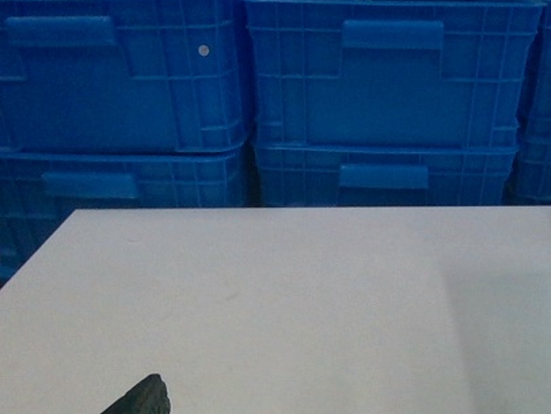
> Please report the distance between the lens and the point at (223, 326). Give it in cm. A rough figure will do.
44
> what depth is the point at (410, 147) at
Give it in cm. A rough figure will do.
64
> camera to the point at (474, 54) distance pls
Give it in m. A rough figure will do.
0.58
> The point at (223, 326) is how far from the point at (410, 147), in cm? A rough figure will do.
32
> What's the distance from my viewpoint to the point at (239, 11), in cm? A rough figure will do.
61
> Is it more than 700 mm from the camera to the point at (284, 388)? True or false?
false
